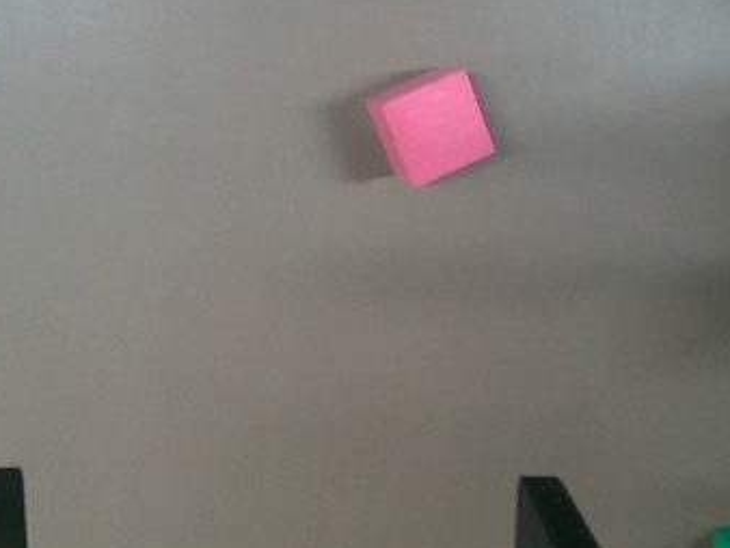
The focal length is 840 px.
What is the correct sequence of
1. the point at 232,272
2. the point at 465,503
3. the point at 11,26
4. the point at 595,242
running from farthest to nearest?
1. the point at 465,503
2. the point at 595,242
3. the point at 232,272
4. the point at 11,26

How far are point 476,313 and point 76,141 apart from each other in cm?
31.7

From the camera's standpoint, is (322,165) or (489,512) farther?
(489,512)

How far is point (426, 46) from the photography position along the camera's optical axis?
1.910ft

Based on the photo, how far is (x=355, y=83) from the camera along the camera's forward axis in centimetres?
58.1

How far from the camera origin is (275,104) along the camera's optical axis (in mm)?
576

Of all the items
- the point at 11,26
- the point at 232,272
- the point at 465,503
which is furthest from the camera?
the point at 465,503

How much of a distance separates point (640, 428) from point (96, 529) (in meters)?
0.432

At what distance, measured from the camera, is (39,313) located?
588 millimetres

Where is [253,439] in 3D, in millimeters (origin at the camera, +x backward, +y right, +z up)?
(-640, -84, -124)

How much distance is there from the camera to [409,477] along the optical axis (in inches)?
26.33

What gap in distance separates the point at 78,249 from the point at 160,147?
0.093m

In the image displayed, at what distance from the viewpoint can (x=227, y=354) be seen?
61.9cm

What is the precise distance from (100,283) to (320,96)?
0.205 m

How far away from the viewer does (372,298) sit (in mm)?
625

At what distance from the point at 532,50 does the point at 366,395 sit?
28.3 cm

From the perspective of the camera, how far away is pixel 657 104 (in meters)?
0.621

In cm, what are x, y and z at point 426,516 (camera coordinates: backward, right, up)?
(-68.0, 4.8, -19.0)

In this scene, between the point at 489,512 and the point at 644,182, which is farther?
the point at 489,512

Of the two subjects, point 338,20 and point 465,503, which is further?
point 465,503

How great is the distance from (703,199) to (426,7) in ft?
0.854

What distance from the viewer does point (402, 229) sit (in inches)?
24.20

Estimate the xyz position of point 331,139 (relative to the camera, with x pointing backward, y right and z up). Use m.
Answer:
(-0.588, -0.024, 0.096)
